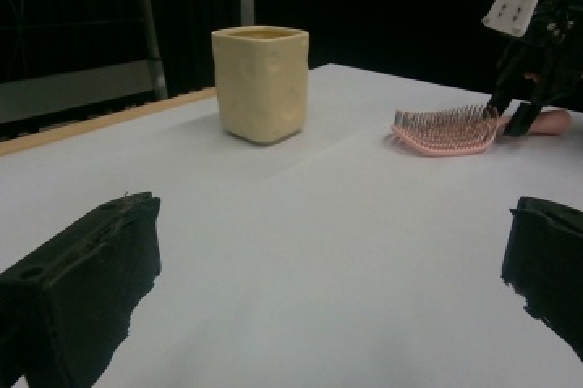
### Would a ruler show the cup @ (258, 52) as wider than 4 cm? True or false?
true

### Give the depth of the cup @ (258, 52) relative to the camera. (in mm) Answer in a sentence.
In this image, the depth of the cup @ (258, 52) is roughly 330 mm.

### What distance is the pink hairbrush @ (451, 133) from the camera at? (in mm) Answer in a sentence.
From the viewpoint of this photo, the pink hairbrush @ (451, 133) is 394 mm away.

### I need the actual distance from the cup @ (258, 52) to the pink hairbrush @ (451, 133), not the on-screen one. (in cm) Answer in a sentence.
From the cup @ (258, 52) to the pink hairbrush @ (451, 133) it is 22.8 cm.

